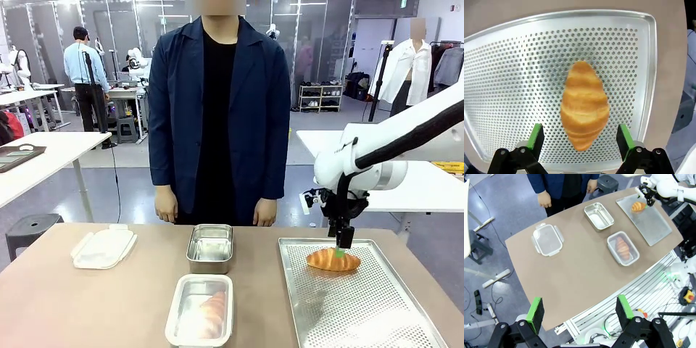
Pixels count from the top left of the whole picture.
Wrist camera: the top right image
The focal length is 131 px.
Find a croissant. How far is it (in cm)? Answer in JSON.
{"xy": [583, 112], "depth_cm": 15.9}
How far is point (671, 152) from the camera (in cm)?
147.8
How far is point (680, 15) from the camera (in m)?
0.156
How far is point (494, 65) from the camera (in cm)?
18.5
